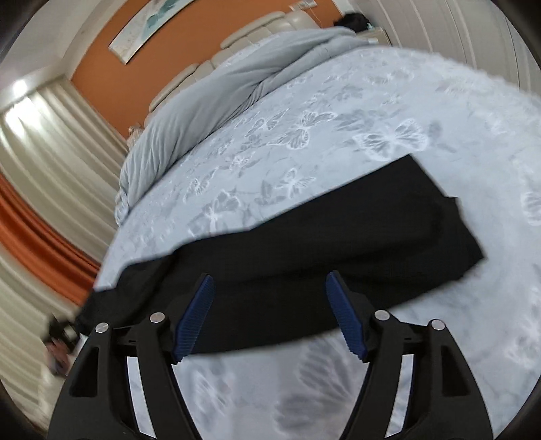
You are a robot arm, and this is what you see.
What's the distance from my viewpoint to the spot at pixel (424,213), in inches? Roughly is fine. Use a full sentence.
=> In this image, the depth of the spot at pixel (424,213) is roughly 7 in.
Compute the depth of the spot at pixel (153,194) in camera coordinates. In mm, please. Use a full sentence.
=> The spot at pixel (153,194) sits 898 mm from the camera.
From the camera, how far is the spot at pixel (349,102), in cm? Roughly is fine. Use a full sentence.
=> From the viewpoint of this photo, the spot at pixel (349,102) is 37 cm away.
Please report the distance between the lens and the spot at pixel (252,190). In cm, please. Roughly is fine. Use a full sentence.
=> The depth of the spot at pixel (252,190) is 37 cm.
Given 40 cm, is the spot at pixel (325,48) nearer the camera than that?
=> no
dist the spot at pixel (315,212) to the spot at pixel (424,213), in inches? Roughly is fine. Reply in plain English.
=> Straight-line distance, the spot at pixel (315,212) to the spot at pixel (424,213): 5 in.
